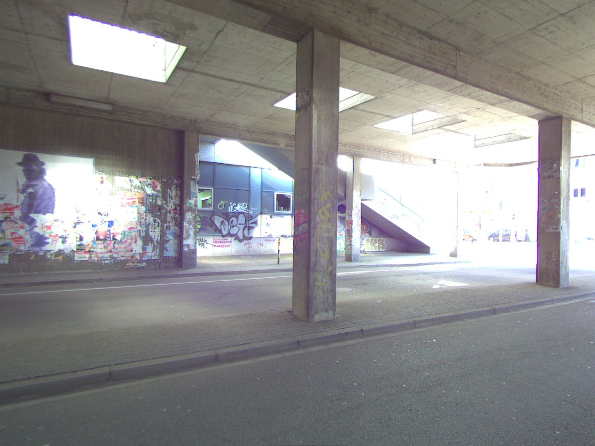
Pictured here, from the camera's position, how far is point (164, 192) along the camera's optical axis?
12.2 meters

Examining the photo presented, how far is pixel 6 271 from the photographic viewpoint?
33.6ft

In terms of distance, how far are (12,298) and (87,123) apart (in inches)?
228

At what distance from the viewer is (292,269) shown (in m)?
5.54

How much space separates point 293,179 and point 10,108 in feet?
30.7

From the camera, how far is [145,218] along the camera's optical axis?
471 inches

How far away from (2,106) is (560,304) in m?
14.2

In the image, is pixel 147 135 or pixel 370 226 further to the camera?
pixel 370 226

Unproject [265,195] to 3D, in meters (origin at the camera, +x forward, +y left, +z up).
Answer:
(17.84, 1.53, 1.27)

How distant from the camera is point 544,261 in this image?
29.3 ft

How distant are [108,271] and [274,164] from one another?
814cm

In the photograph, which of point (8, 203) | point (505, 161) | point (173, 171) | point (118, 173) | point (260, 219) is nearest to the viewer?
point (8, 203)

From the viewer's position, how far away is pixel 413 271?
12.1 m

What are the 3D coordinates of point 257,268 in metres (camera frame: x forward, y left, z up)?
(12.53, 1.35, -1.48)

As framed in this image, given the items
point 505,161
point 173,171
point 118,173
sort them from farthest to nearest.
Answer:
point 505,161, point 173,171, point 118,173

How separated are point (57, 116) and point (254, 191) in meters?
8.48

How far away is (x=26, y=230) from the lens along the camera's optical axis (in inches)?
412

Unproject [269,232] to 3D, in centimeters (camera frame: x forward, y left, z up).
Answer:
(1795, 135, -43)

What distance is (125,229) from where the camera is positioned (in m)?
11.7

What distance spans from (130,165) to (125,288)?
4745mm

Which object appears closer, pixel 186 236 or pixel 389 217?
pixel 186 236

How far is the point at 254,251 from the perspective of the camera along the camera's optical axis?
17579 millimetres

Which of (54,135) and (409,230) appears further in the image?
(409,230)
